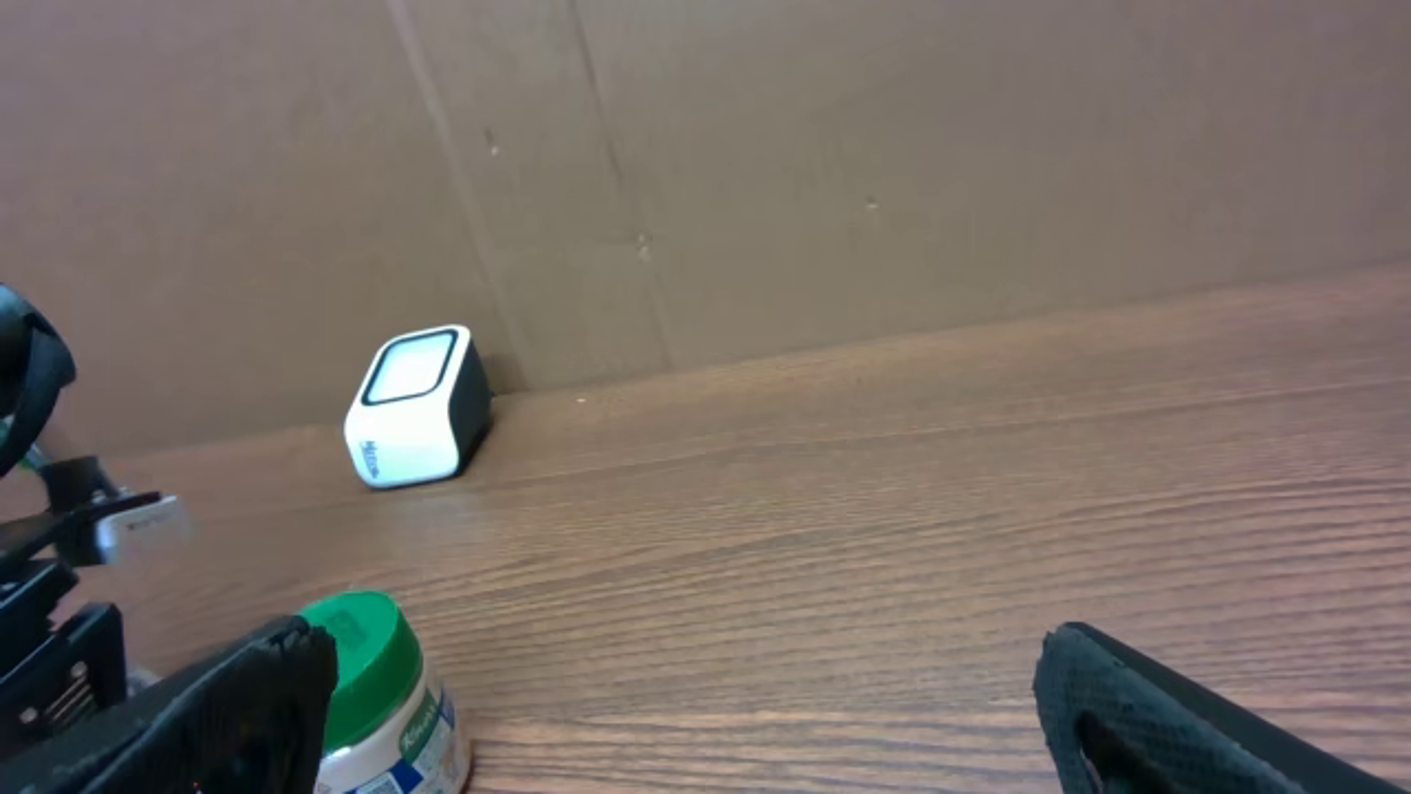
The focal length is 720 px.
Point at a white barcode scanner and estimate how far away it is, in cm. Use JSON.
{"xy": [419, 415], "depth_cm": 55.0}
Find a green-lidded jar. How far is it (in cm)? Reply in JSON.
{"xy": [393, 742], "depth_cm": 26.4}
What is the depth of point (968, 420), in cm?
47.1
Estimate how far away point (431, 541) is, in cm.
49.3
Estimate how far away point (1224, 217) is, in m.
0.528
